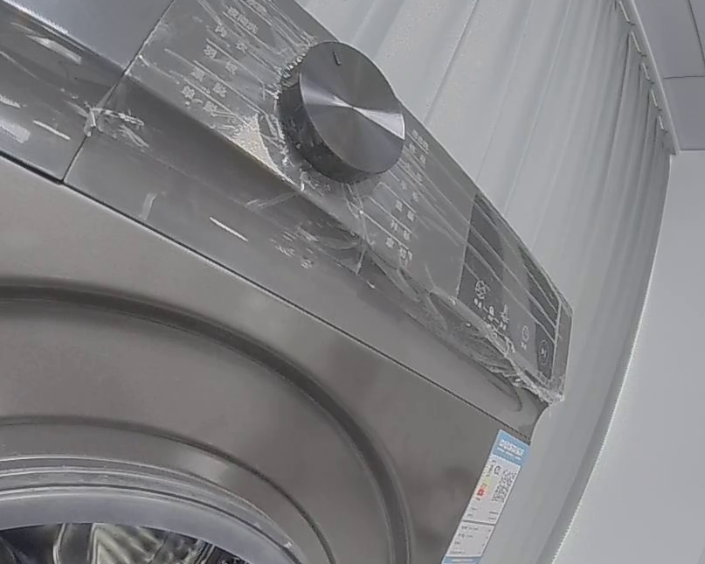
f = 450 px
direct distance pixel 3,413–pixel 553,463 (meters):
1.955
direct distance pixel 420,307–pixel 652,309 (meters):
2.472
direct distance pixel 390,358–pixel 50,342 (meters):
0.156
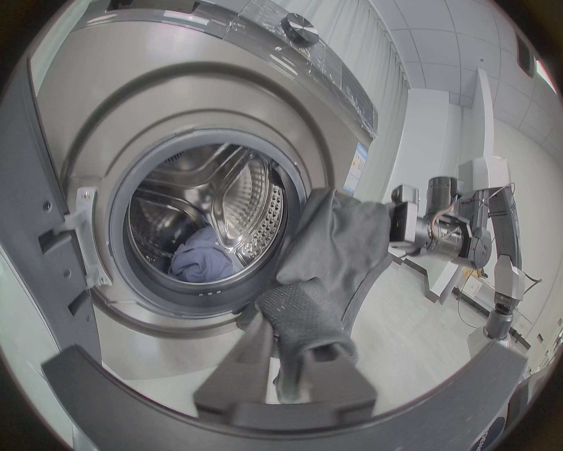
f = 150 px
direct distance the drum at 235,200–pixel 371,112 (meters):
0.471
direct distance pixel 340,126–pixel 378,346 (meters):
0.920
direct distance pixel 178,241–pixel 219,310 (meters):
0.327
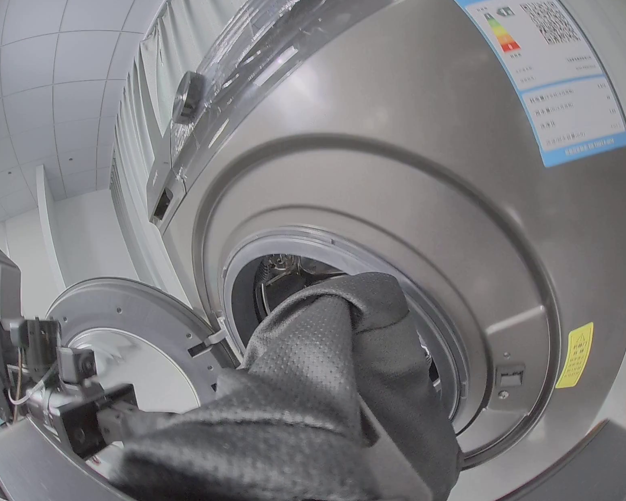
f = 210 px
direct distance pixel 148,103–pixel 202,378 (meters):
1.808
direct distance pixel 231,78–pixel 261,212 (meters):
0.120
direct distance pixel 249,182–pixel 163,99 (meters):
1.582
